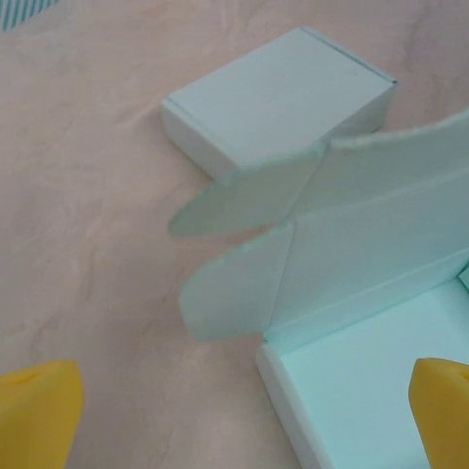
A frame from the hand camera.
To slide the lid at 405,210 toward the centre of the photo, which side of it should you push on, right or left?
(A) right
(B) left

A

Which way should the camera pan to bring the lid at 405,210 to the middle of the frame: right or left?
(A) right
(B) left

A

